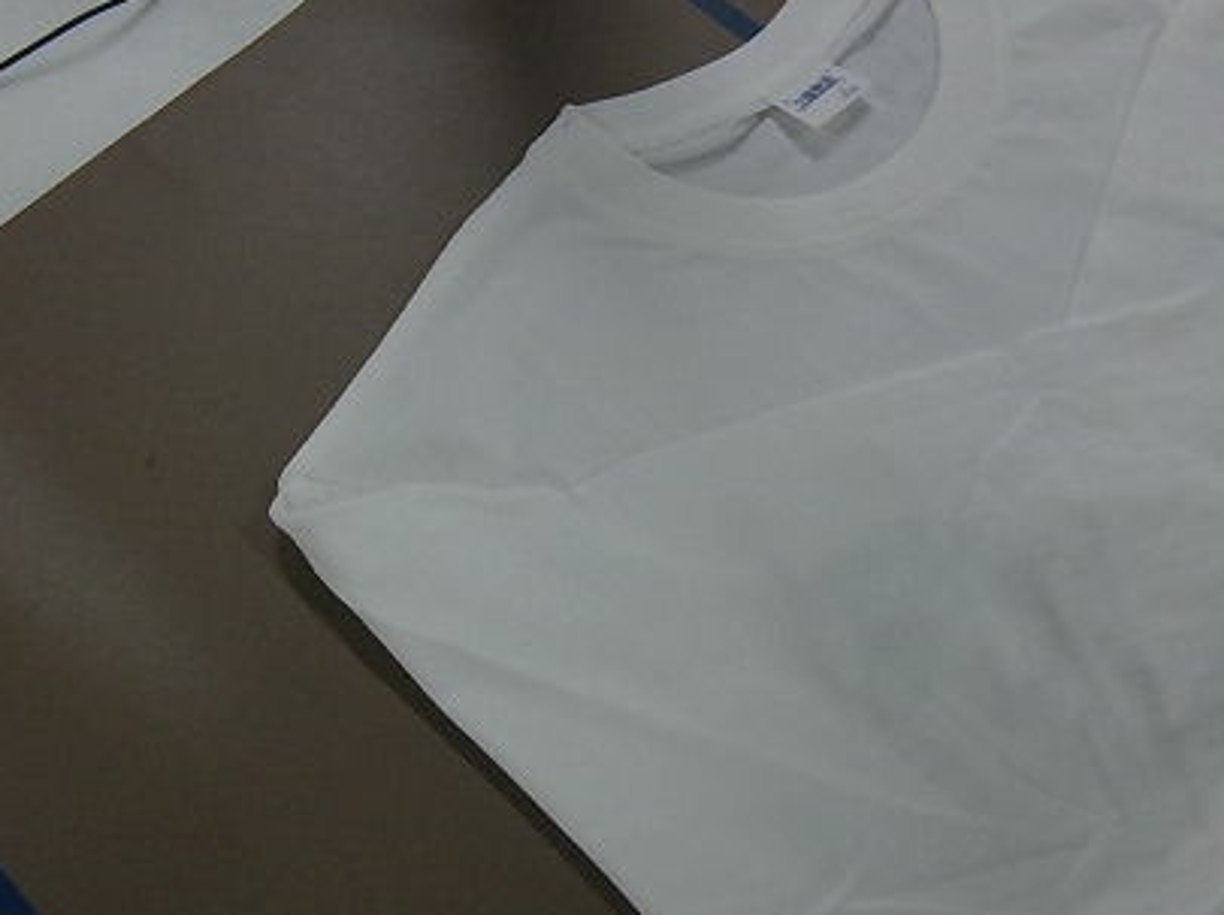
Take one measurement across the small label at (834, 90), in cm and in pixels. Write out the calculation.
True size ≈ 3.2 cm
Edge pixels: (789, 117), (860, 76)
Size in the image = √((860 - 789)² + (117 - 76)²) = 82 px
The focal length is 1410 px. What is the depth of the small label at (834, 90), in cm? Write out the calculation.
Distance = focal length · true size / size in the image = 1410 · 3.2 / 82 = 55.0 cm
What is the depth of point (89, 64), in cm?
68.3
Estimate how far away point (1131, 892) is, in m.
0.39
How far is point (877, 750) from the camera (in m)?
0.41
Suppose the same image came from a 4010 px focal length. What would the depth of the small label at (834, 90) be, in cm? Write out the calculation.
Distance = focal length · true size / size in the image = 4010 · 3.2 / 82 = 156.5 cm
